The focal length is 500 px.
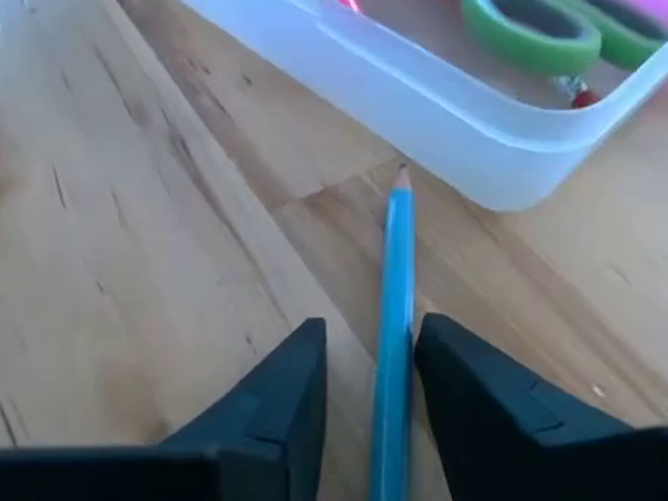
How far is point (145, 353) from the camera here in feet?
0.275

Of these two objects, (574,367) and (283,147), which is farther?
(283,147)

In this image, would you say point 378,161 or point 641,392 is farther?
point 378,161

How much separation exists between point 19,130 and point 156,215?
0.131ft

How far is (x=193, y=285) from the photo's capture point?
0.092 m

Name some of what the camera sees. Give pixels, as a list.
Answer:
- blue pencil (394, 305)

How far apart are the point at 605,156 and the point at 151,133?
10.8 centimetres

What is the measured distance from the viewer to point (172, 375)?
0.270 feet

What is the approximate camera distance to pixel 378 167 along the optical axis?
114 mm

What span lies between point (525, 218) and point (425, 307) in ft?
0.111

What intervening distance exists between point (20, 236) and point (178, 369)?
0.137 feet

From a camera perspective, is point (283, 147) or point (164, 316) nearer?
point (164, 316)

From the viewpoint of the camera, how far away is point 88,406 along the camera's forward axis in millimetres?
78

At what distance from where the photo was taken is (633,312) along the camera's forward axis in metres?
0.100

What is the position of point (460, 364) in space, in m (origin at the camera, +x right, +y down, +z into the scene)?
(0.017, 0.016, 0.069)

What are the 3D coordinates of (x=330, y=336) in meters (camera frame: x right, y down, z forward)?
(-0.001, 0.016, 0.091)

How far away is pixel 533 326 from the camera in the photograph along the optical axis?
95 mm

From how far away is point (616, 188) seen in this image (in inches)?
4.61
